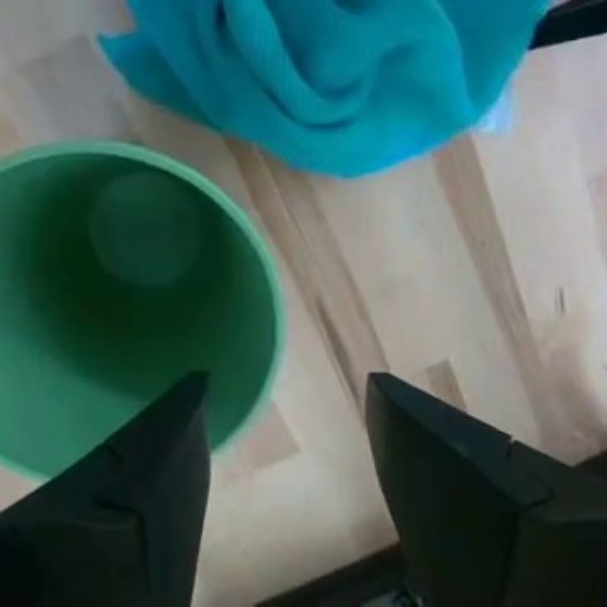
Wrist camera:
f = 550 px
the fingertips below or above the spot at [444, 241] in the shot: below
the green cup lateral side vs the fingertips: left
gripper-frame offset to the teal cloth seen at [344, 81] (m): right: 0.02, up: 0.06 and forward: 0.10
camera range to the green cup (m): 0.23
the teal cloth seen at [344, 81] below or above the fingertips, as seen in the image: above
